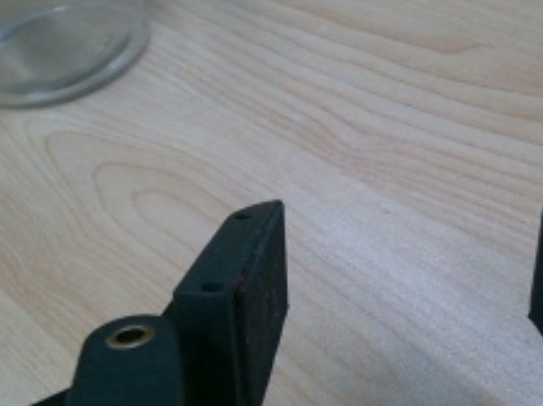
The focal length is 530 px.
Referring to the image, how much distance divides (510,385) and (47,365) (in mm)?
117

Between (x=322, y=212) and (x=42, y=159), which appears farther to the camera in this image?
(x=42, y=159)

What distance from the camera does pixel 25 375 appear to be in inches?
5.80

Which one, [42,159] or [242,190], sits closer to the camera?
[242,190]

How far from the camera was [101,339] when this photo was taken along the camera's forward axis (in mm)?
71

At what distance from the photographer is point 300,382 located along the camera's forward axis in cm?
12.8

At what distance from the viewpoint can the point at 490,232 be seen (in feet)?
0.470

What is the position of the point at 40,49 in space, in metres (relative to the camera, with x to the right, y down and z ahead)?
(-0.083, -0.056, 0.215)

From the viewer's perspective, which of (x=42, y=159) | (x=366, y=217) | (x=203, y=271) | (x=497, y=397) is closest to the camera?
(x=203, y=271)

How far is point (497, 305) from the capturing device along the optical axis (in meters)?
0.129

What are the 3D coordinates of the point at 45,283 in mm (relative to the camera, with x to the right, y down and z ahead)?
(-64, 24, 166)

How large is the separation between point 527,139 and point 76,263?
0.477ft

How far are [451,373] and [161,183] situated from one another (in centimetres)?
11.1

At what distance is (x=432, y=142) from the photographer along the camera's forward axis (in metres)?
0.171

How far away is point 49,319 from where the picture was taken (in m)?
0.157

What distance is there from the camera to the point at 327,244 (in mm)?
153

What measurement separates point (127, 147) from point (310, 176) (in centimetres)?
6.9

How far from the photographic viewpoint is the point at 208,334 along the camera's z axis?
0.074m

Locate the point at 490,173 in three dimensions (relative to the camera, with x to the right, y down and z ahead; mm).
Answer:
(68, -9, 157)

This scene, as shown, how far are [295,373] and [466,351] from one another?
0.139 feet

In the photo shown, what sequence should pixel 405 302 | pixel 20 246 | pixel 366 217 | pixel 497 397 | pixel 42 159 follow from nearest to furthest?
pixel 497 397 < pixel 405 302 < pixel 366 217 < pixel 20 246 < pixel 42 159

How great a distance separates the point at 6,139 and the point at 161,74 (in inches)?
2.42

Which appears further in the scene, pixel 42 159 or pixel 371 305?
pixel 42 159
